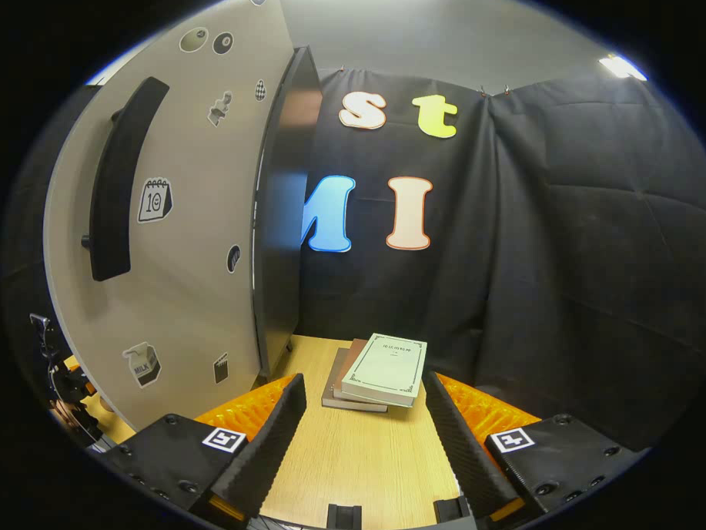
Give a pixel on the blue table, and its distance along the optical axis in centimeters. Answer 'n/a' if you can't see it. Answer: n/a
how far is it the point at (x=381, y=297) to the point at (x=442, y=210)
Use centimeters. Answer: ~40.2 cm
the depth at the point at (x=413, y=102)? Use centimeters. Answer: ~76.4 cm
